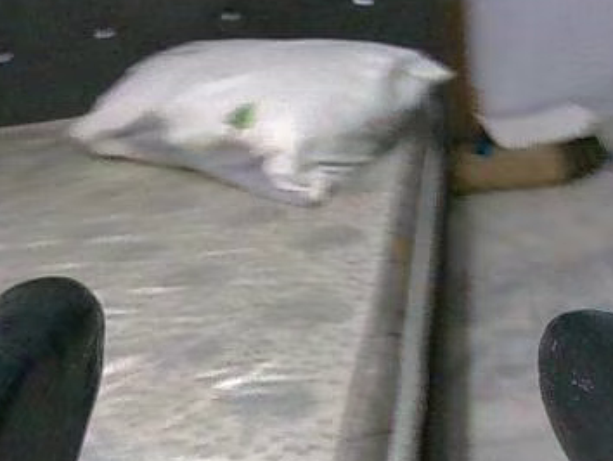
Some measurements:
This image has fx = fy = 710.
From where the picture was taken, point column 376, row 54 is about 112.0 centimeters away.
Point column 378, row 342 lies at roughly 73.4 centimeters from the camera.
From where the picture was taken, point column 236, row 120 is about 108.8 centimeters away.
distance from point column 376, row 54 to point column 580, row 425 is roughly 107.1 centimeters
Seen from the camera, of point column 295, row 363 and point column 303, row 168 the further one is point column 303, row 168.
Point column 605, row 458 appears at a camera distance of 8.6 centimeters.
